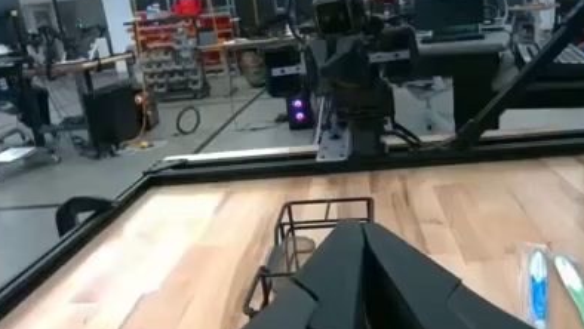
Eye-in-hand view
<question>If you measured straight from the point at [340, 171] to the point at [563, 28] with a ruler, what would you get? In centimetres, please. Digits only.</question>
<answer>40.7</answer>
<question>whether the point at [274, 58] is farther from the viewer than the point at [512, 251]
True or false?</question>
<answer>True.</answer>
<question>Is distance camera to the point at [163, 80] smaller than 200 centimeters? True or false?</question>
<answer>False.</answer>
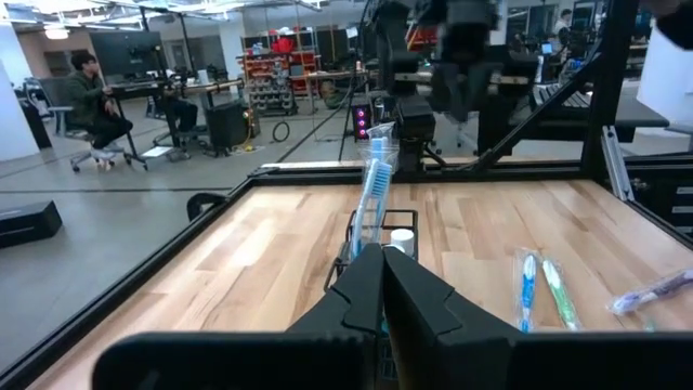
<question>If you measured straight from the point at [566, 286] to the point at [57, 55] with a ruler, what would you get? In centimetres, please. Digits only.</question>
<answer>560.2</answer>
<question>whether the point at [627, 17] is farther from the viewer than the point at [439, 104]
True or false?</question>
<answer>True.</answer>
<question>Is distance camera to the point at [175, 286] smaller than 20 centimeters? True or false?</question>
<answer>False.</answer>
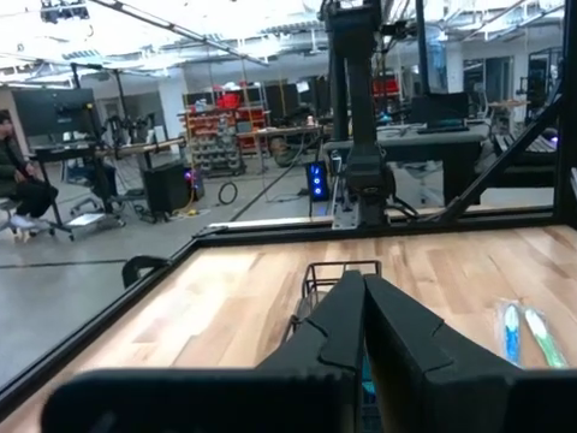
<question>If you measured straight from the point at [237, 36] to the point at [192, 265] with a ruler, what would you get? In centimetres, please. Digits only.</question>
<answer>415.4</answer>
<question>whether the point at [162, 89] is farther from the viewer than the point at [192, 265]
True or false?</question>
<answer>True.</answer>
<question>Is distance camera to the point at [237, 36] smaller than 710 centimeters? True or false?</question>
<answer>True.</answer>
